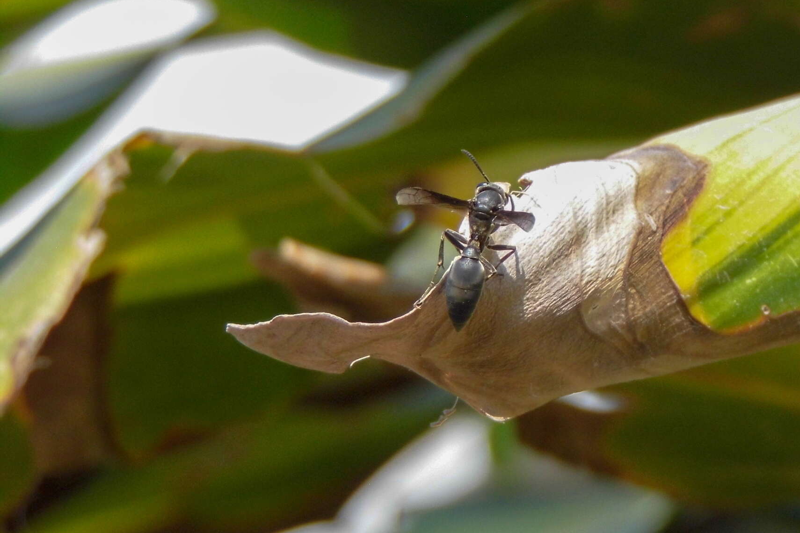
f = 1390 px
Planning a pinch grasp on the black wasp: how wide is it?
1.4 centimeters.
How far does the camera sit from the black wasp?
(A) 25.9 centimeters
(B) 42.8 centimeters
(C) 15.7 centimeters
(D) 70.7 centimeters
(C)
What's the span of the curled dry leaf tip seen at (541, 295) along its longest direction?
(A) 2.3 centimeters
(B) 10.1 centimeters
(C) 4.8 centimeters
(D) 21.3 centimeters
(C)
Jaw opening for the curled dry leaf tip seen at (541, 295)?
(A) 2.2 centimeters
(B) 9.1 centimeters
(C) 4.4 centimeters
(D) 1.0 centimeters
(A)
